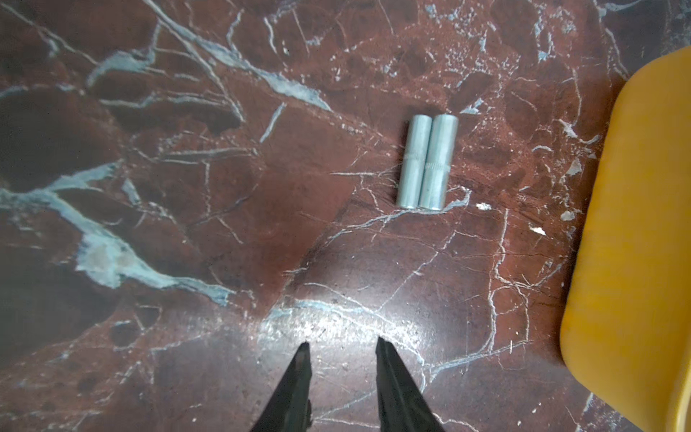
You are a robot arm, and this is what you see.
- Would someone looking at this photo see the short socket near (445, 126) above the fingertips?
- Yes.
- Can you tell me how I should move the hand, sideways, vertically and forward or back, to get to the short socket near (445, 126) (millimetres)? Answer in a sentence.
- In the end effector's own frame, reaching the short socket near (445, 126) takes a move of 53 mm to the right, 69 mm up and 72 mm forward.
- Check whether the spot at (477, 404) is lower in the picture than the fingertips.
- Yes.
